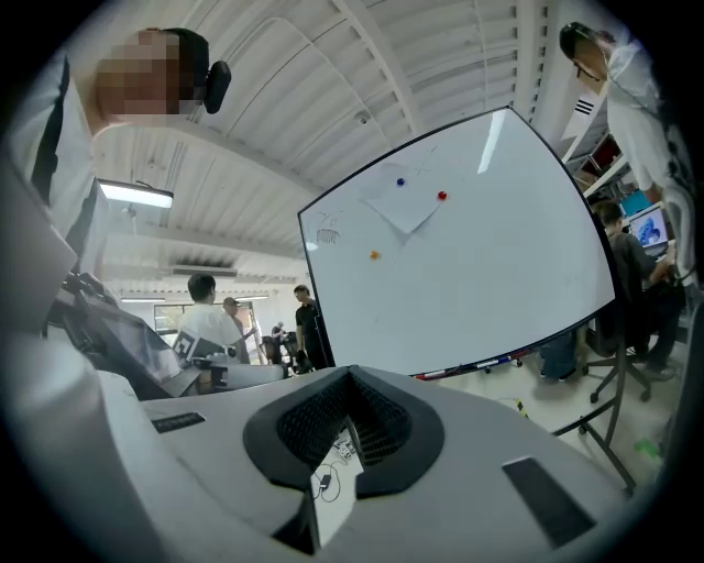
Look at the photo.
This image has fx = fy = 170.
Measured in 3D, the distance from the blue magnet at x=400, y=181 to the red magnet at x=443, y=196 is 176 mm.
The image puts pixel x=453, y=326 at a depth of 478 mm.
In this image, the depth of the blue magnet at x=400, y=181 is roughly 581 mm.
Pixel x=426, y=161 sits 532 mm from the camera.
